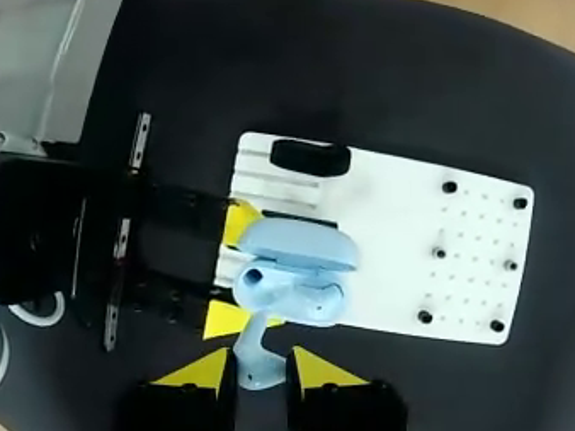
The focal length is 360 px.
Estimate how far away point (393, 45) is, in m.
0.317
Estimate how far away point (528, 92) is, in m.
0.295
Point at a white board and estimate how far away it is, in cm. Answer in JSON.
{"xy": [439, 254], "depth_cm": 29.4}
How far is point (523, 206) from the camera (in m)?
0.283
